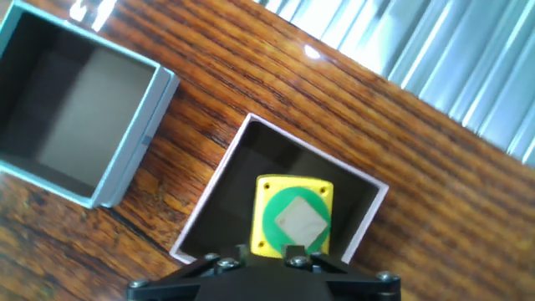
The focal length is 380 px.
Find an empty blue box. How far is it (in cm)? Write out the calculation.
Location: (125, 159)
Opposite edges: (32, 183), (97, 35)
Size in pixels = sqrt((97 - 32)^2 + (183 - 35)^2) = 162 px
Physical size ≈ 14.9 cm
Depth = focal length * physical size / size in pixels = 380 * 14.9 / 162 = 35.0 cm
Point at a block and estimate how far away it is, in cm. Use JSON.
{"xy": [292, 218], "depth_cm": 29.1}
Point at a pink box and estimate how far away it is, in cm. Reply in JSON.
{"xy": [209, 205], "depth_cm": 40.2}
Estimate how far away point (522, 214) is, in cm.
41.7
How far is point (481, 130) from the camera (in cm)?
42.1
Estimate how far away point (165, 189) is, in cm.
41.1
